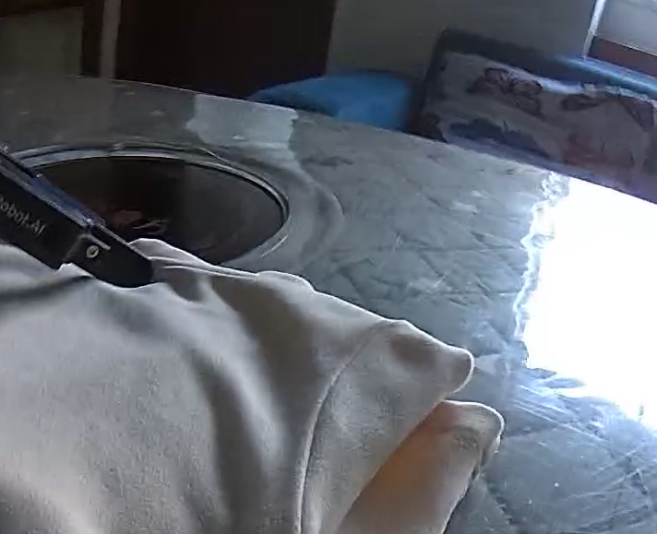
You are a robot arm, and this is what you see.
sensor-to-spot at x=148, y=228 distance ... 0.42 metres
further back: the spot at x=185, y=63 or the spot at x=566, y=260 ... the spot at x=185, y=63
camera-nearest of the spot at x=19, y=25 and the spot at x=542, y=108 ... the spot at x=542, y=108
the spot at x=568, y=9 camera distance ... 1.82 metres
depth reading for the spot at x=587, y=41 ... 1.83 metres
point-to-point distance the spot at x=19, y=25–the spot at x=542, y=108 ... 2.03 metres
